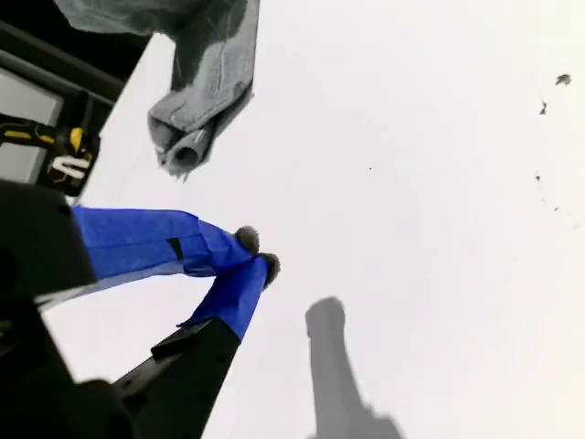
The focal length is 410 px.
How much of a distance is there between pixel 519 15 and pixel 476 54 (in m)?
0.016

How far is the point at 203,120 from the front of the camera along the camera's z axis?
0.307m

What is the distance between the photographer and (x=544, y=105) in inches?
4.37

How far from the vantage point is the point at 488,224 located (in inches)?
4.48

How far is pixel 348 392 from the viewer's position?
0.440ft

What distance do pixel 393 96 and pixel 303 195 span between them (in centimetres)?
5.7

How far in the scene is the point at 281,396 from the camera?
0.520 ft

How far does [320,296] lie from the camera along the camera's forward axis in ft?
0.520

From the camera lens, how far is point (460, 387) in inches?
4.20

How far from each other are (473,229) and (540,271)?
2.2cm

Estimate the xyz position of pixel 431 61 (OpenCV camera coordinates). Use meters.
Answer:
(0.049, -0.057, 0.149)

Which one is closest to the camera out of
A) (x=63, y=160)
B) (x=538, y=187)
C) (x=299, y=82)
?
(x=538, y=187)

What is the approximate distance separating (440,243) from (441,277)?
0.010 metres

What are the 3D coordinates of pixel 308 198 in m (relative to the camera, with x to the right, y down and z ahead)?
(0.005, -0.009, 0.184)

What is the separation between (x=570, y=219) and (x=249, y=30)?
272 mm

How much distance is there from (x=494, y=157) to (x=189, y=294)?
7.33 inches

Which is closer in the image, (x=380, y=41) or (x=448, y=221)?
(x=448, y=221)

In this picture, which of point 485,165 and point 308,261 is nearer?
point 485,165

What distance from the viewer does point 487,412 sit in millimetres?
100

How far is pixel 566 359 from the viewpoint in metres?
0.090

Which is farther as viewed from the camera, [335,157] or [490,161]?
[335,157]

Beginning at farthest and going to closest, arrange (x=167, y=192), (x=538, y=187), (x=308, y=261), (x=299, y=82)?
(x=167, y=192), (x=299, y=82), (x=308, y=261), (x=538, y=187)

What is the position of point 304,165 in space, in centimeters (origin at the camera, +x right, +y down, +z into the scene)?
(0.4, -2.5, 19.4)
